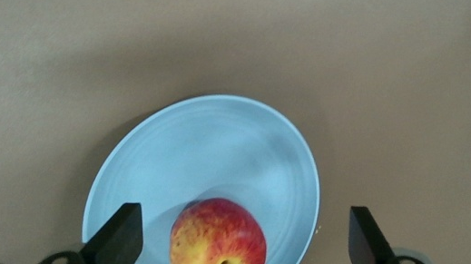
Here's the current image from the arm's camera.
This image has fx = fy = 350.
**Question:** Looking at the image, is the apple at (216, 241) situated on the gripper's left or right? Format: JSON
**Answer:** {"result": "left"}

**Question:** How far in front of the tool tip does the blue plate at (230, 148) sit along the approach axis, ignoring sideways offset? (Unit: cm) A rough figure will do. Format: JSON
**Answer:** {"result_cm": 15}

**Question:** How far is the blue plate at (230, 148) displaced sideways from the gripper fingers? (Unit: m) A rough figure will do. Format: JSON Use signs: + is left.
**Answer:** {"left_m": 0.02}

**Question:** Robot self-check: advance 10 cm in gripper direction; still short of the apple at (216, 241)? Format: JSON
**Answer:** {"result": false}

